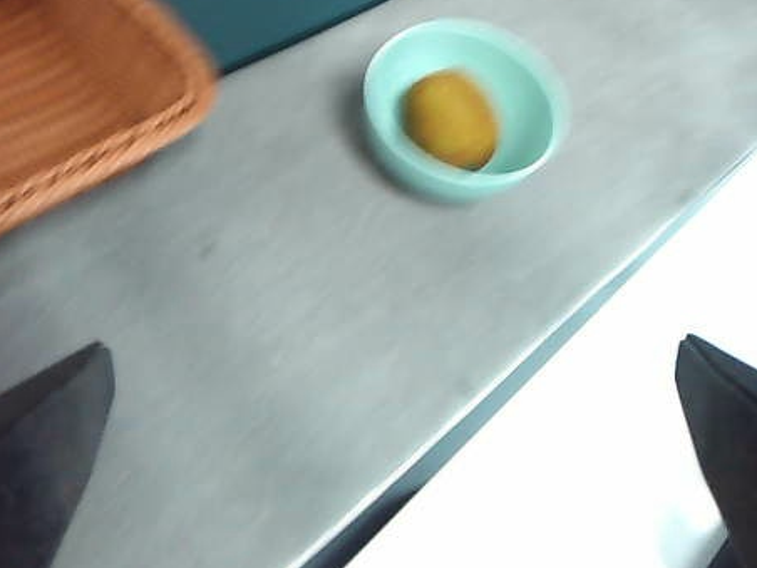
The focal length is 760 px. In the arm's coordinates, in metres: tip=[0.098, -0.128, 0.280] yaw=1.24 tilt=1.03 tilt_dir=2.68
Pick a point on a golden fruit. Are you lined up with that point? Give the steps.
Golden fruit: pixel (451, 118)
Going straight down, the gripper lands: below the image
Offset right in the image ~ 0.078 m
Offset up in the image ~ 0.253 m
Image right, in the arm's axes = (cos(yaw), sin(yaw)) = (cos(1.24), sin(1.24)) = (0.325, 0.946)
Image up, in the arm's axes = (-sin(yaw), cos(yaw)) = (-0.946, 0.325)
Move = offset right * image right + offset up * image up = 0.078 * (0.325, 0.946) + 0.253 * (-0.946, 0.325) = (-0.214, 0.156) m
New position = tip + move = (0.098, -0.128) + (-0.214, 0.156) = (-0.116, 0.028) m
Length of the move = sqrt((-0.214)**2 + 0.156**2) = 0.265 m
Lined up (within 0.02 m)? 0.265 >= 0.02, so no
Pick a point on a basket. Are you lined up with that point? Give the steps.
Basket: pixel (2, 144)
Going straight down, the gripper lands: below the image
Offset right in the image ~ -0.167 m
Offset up in the image ~ 0.215 m
Image right, in the arm's axes = (cos(yaw), sin(yaw)) = (cos(1.24), sin(1.24)) = (0.325, 0.946)
Image up, in the arm's axes = (-sin(yaw), cos(yaw)) = (-0.946, 0.325)
Move = offset right * image right + offset up * image up = -0.167 * (0.325, 0.946) + 0.215 * (-0.946, 0.325) = (-0.258, -0.088) m
New position = tip + move = (0.098, -0.128) + (-0.258, -0.088) = (-0.160, -0.216) m
Length of the move = sqrt((-0.258)**2 + (-0.088)**2) = 0.273 m
Lined up (within 0.02 m)? 0.273 >= 0.02, so no
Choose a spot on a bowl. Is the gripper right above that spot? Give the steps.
Bowl: pixel (528, 101)
Going straight down, the gripper lands: below the image
Offset right in the image ~ 0.132 m
Offset up in the image ~ 0.285 m
Image right, in the arm's axes = (cos(yaw), sin(yaw)) = (cos(1.24), sin(1.24)) = (0.325, 0.946)
Image up, in the arm's axes = (-sin(yaw), cos(yaw)) = (-0.946, 0.325)
Move = offset right * image right + offset up * image up = 0.132 * (0.325, 0.946) + 0.285 * (-0.946, 0.325) = (-0.227, 0.217) m
New position = tip + move = (0.098, -0.128) + (-0.227, 0.217) = (-0.129, 0.089) m
Length of the move = sqrt((-0.227)**2 + 0.217**2) = 0.314 m
Lined up (within 0.02 m)? 0.314 >= 0.02, so no
